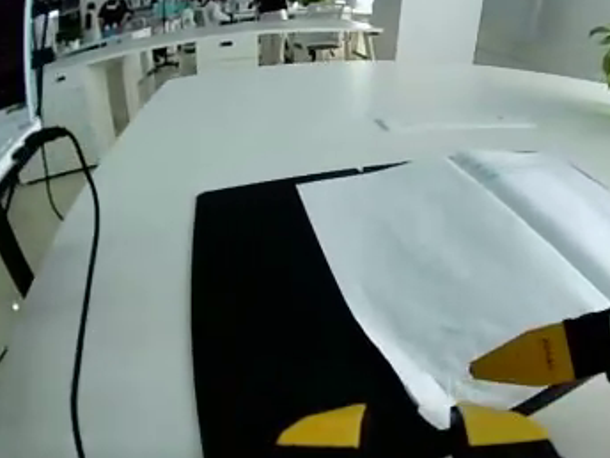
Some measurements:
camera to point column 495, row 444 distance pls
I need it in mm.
71
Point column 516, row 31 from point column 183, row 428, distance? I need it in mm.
3667
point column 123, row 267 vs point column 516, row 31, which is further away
point column 516, row 31
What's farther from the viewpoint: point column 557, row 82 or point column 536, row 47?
point column 536, row 47
